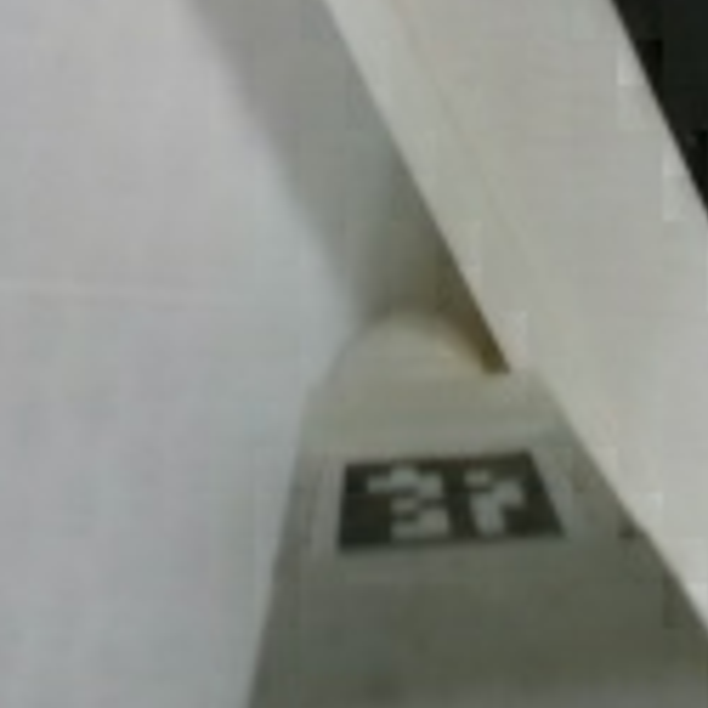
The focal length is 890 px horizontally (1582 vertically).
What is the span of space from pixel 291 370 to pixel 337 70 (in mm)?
28

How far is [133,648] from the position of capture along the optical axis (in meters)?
0.151

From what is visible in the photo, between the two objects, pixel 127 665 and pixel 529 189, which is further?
pixel 127 665

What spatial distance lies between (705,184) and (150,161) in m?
0.090

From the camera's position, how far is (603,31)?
0.115 meters

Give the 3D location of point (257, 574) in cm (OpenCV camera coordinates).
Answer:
(-1.6, 2.1, 15.0)

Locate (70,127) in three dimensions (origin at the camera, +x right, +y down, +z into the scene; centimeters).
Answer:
(-4.4, -2.0, 14.1)

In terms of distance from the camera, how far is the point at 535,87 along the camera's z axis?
0.116m

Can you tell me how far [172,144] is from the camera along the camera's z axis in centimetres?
14.2

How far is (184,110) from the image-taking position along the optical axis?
14.1cm

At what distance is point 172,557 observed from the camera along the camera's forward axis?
0.149 metres

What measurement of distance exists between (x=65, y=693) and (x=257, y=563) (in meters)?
0.034

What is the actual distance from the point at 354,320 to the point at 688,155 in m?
0.057

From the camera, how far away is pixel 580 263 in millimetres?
119

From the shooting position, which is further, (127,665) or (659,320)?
(127,665)

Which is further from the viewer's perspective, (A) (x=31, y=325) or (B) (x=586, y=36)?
(A) (x=31, y=325)

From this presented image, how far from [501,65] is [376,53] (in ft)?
0.053

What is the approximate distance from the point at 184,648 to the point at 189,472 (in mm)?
17

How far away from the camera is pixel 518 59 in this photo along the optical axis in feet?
0.379

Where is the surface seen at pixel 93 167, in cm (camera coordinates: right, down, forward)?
(-4.0, -1.6, 14.2)

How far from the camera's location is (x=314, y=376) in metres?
0.146
